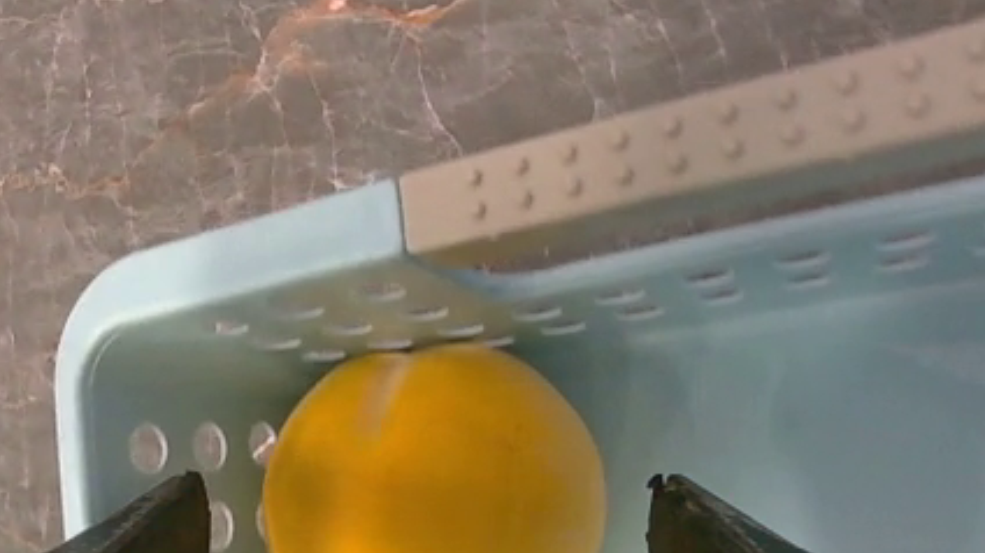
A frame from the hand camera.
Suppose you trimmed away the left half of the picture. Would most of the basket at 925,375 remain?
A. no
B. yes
B
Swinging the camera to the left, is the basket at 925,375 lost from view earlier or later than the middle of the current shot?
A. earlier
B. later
A
